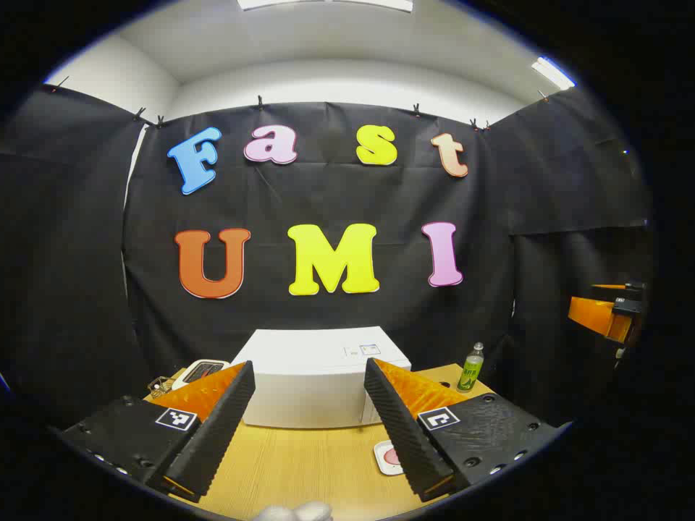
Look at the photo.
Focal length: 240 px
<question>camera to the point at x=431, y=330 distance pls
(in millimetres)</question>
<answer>851 mm or so.</answer>
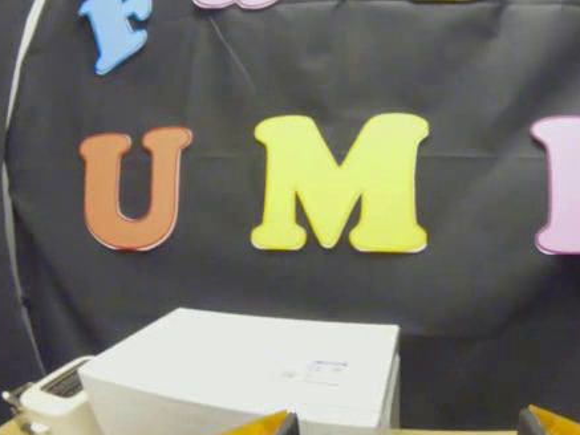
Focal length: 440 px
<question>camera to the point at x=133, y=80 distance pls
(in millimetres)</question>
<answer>938 mm or so.</answer>
